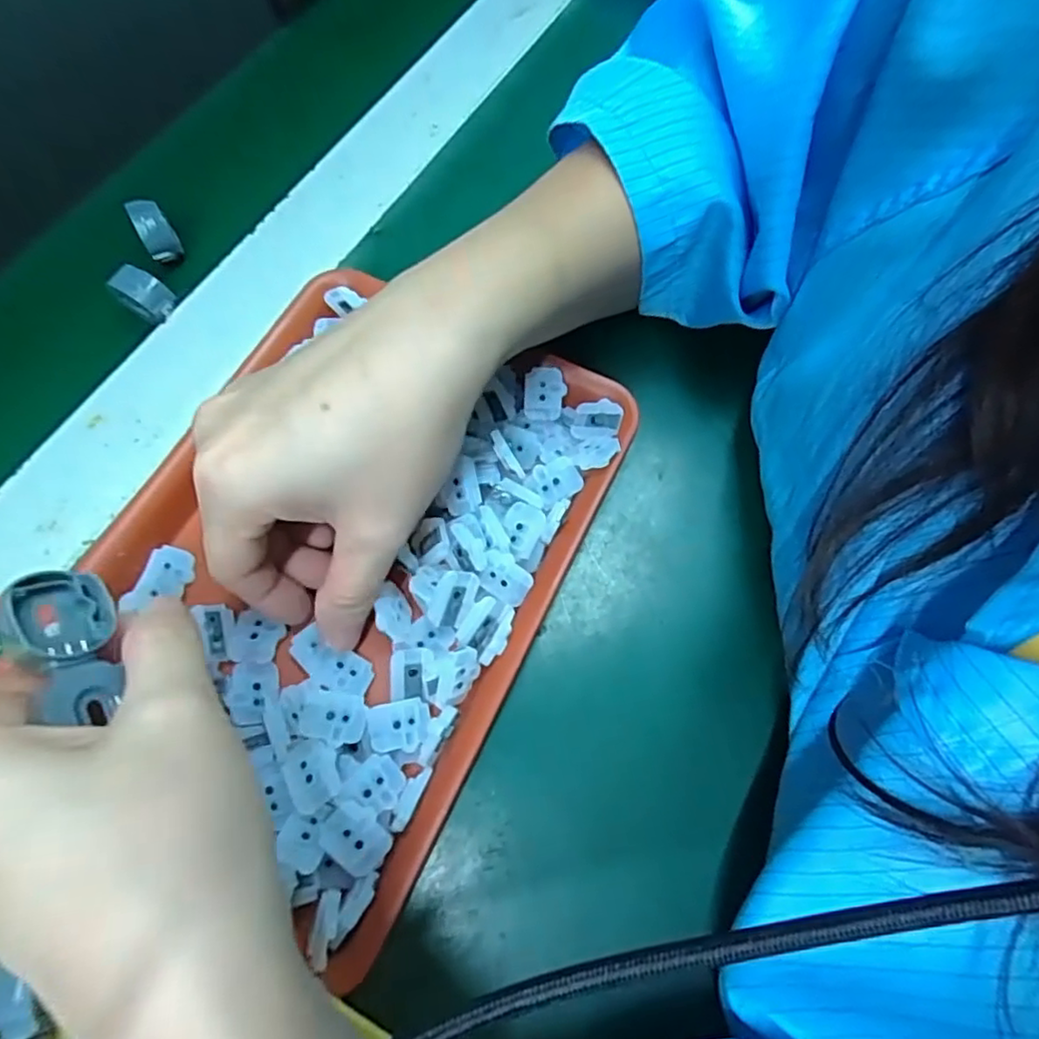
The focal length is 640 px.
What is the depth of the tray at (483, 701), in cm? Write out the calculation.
Opposite edges: (620, 383), (325, 982)
True size ≈ 25.8 cm
Size in pixels = √((620 − 325)² + (982 − 383)²) = 668 px
Depth = focal length × true size / size in pixels = 640 × 25.8 / 668 = 24.7 cm
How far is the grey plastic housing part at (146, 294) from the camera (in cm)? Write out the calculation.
Opposite edges: (115, 271), (171, 315)
True size ≈ 3.3 cm
Size in pixels = √((171 − 115)² + (315 − 271)²) = 71 px
Depth = focal length × true size / size in pixels = 640 × 3.3 / 71 = 29.7 cm
